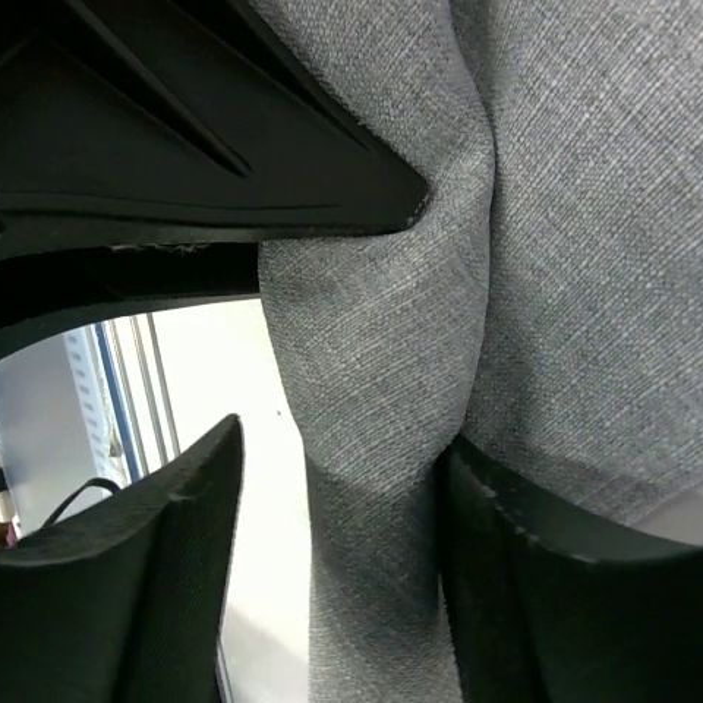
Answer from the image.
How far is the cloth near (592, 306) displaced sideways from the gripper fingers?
right 5.0 cm
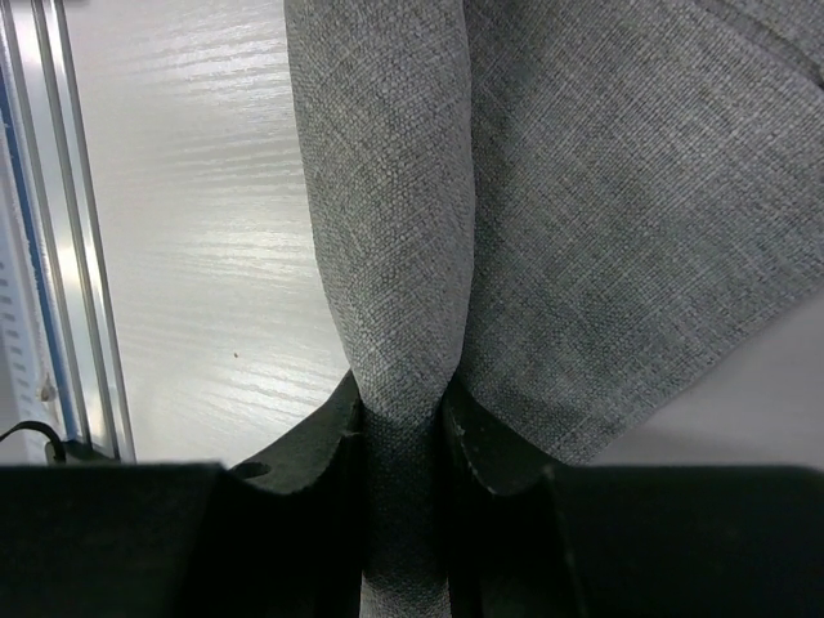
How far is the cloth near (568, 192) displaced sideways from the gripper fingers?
right 3.9 cm
